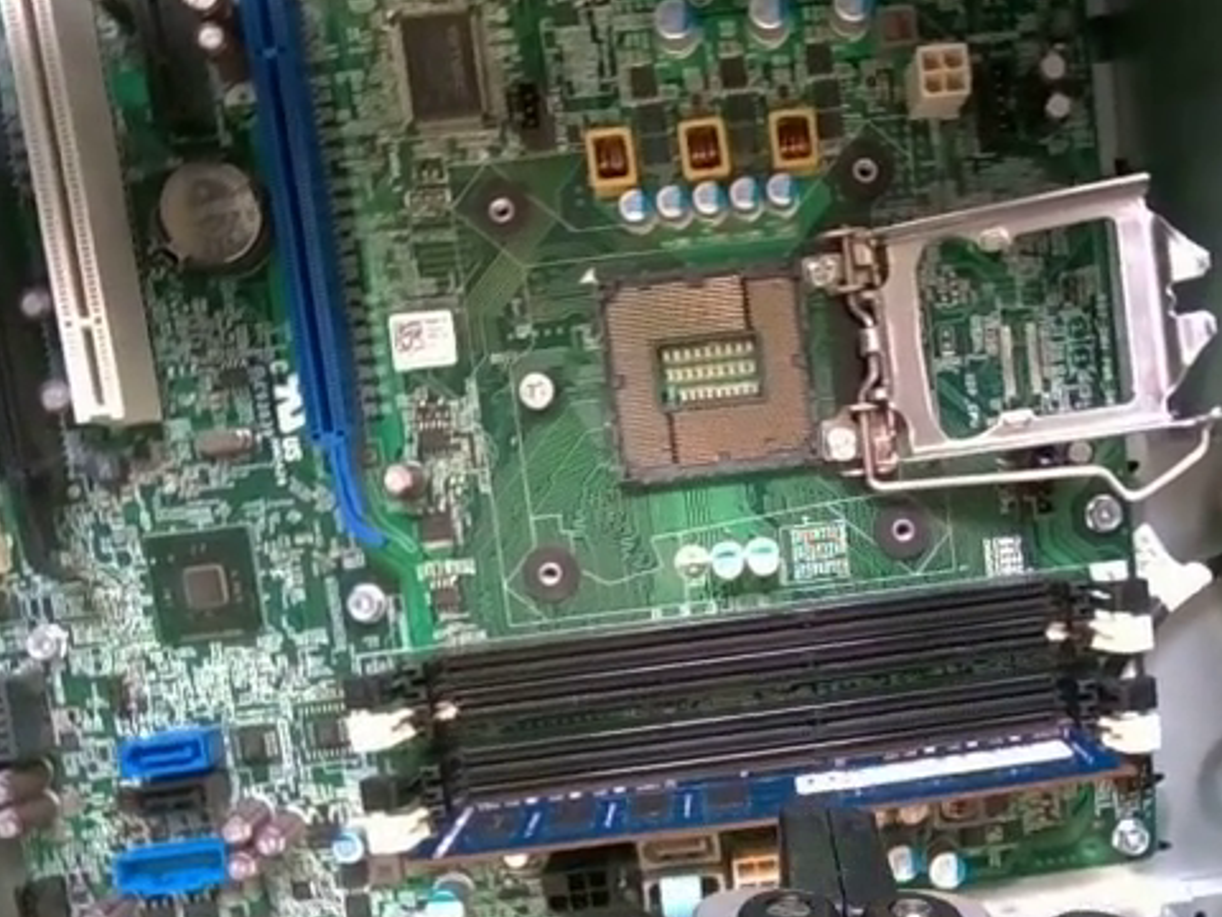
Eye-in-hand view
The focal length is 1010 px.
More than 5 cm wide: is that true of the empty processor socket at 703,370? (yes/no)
no
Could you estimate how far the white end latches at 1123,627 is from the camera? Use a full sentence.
From the viewpoint of this photo, the white end latches at 1123,627 is 19.9 cm away.
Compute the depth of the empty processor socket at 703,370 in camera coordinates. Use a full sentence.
The empty processor socket at 703,370 lies at roughly 20.8 cm from the camera.
